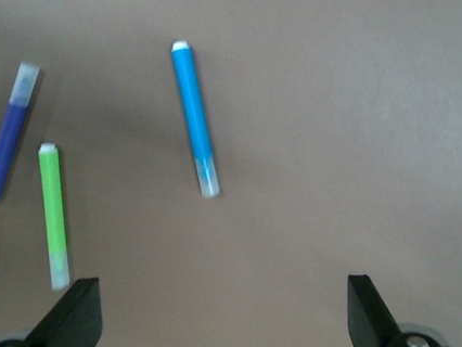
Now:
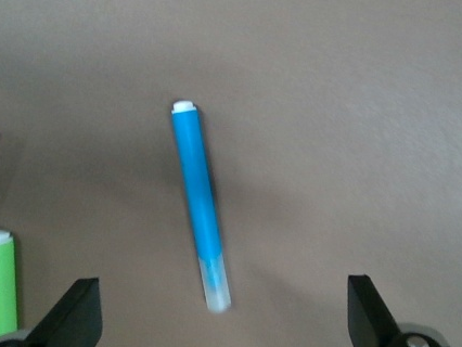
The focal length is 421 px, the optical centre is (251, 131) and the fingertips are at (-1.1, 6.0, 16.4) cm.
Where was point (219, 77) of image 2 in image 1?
[206, 23]
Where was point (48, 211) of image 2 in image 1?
[82, 129]
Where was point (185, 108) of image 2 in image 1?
[182, 47]
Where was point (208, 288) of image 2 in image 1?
[202, 179]
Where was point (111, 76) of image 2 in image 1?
[125, 25]
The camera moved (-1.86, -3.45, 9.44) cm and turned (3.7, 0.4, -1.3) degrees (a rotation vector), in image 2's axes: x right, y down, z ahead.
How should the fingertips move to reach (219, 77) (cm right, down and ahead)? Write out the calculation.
Match in image 1: (206, 23)
Lens distortion: small
Corrected for the turn = (206, 23) rotated by (-3.7, -0.4, 1.3) degrees = (206, 50)
Parallax in y = 50 - 77 = -27 px
Pixels from centre = 50 - 131 = -81 px
Depth = (focal length * move down - pixels from centre * move ahead) / parallax = (421 * (-3.45) - (-81) * 9.44) / (-27) = (-1452.45 - (-764.64)) / (-27) = -687.81 / (-27) = 25.5 cm
Right of the camera = (x - centre x) * depth / focal length = (219 - 251) * 25.5 / 421 = -1.9 cm
Down from the camera = (y - centre y) * depth / focal length = (77 - 131) * 25.5 / 421 = -3.3 cm
From the fingertips = (right, down, depth) - fingertips = (-1.9, -3.3, 25.5) - (-1.1, 6.0, 16.4) = (-0.8, -9.3, 9.1) cm
Between the fingers? no
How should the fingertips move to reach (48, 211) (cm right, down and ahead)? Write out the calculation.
Match in image 1: (82, 129)
Lens distortion: small
Corrected for the turn = (82, 129) rotated by (-3.7, -0.4, 1.3) degrees = (78, 152)
Parallax in y = 152 - 211 = -59 px
Pixels from centre = 152 - 131 = 21 px
Depth = (focal length * move down - pixels from centre * move ahead) / parallax = (421 * (-3.45) - 21 * 9.44) / (-59) = (-1452.45 - 198.24) / (-59) = -1650.69 / (-59) = 28.0 cm
Right of the camera ~ -13.7 cm
Down from the camera ~ 5.4 cm
From the fingertips = (right, down, depth) - fingertips = (-13.7, 5.4, 28.0) - (-1.1, 6.0, 16.4) = (-12.6, -0.6, 11.6) cm
Between the fingers? no
